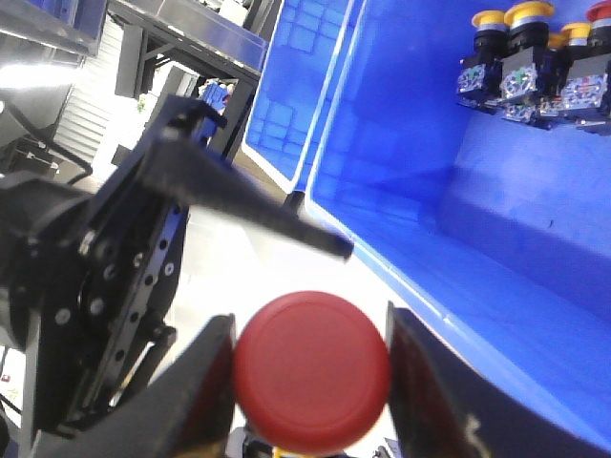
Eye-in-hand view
| the surface at [387, 348] distance to camera | 11 centimetres. |
| 3D dist the surface at [111, 255] to the surface at [560, 290] | 35 centimetres. |
| estimated depth of the surface at [550, 260] | 39 centimetres. |
| true distance the surface at [347, 215] to the surface at [442, 396] | 39 centimetres. |
